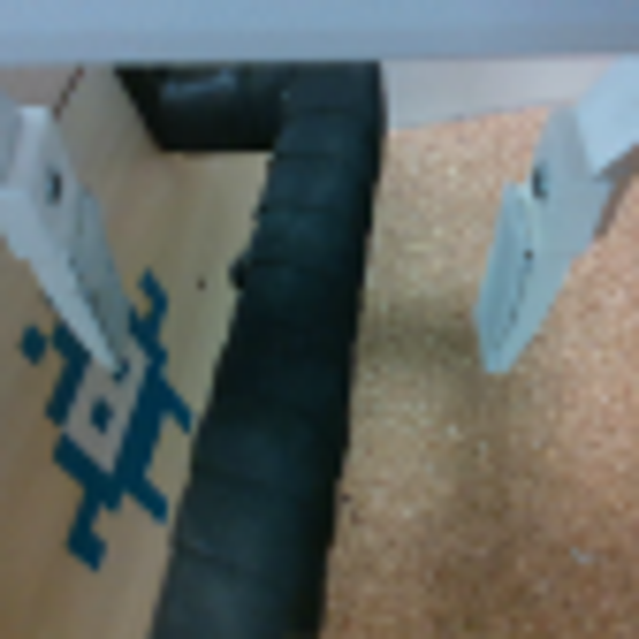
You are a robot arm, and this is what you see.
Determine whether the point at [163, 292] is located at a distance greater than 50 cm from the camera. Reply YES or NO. NO
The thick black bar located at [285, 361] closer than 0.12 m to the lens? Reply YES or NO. NO
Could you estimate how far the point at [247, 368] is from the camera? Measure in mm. 166 mm
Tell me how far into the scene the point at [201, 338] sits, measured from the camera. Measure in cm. 28.0 cm
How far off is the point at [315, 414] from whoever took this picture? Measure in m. 0.161 m
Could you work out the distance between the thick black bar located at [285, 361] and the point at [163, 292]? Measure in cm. 10.5 cm
